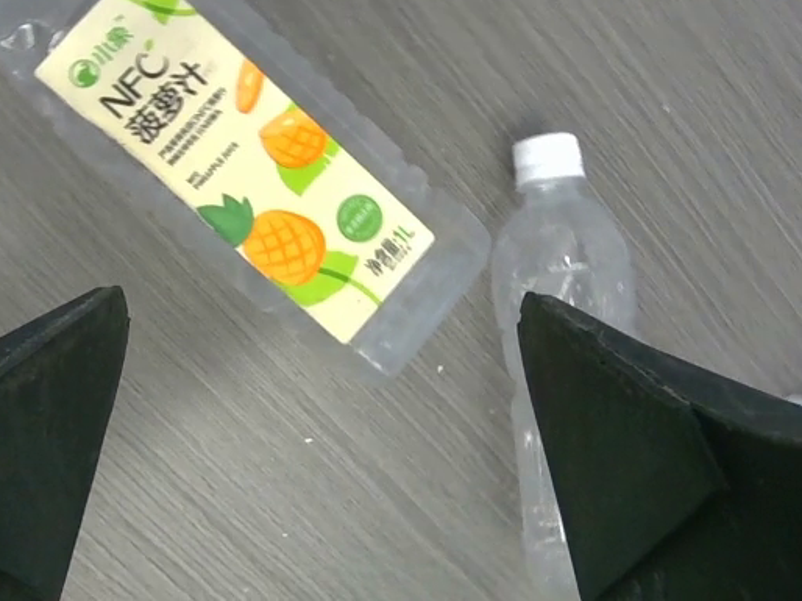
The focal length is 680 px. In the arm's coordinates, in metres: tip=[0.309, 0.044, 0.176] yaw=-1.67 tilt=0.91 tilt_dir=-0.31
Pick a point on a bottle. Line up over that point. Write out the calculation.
Bottle: pixel (178, 94)
Going straight down, the gripper lands at: (257, 284)
Offset right in the image ≈ -0.027 m
Offset up in the image ≈ 0.063 m
Image right, in the arm's axes = (cos(yaw), sin(yaw)) = (cos(-1.67), sin(-1.67)) = (-0.099, -0.995)
Image up, in the arm's axes = (-sin(yaw), cos(yaw)) = (0.995, -0.099)
Move = offset right × image right + offset up × image up = -0.027 × (-0.099, -0.995) + 0.063 × (0.995, -0.099) = (0.065, 0.021) m
New position = tip + move = (0.309, 0.044) + (0.065, 0.021) = (0.374, 0.065) m
Length of the move = √(0.065² + 0.021²) = 0.068 m
Lined up before the move (within 0.02 m)? 0.068 ≥ 0.02, so no
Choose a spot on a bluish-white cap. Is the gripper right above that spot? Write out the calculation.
Bluish-white cap: pixel (545, 155)
Going straight down, the gripper lands at: (257, 284)
Offset right in the image ≈ 0.138 m
Offset up in the image ≈ 0.054 m
Image right, in the arm's axes = (cos(yaw), sin(yaw)) = (cos(-1.67), sin(-1.67)) = (-0.099, -0.995)
Image up, in the arm's axes = (-sin(yaw), cos(yaw)) = (0.995, -0.099)
Move = offset right × image right + offset up × image up = 0.138 × (-0.099, -0.995) + 0.054 × (0.995, -0.099) = (0.040, -0.143) m
New position = tip + move = (0.309, 0.044) + (0.040, -0.143) = (0.349, -0.099) m
Length of the move = √(0.040² + (-0.143)²) = 0.148 m
Lined up (within 0.02 m)? 0.148 ≥ 0.02, so no
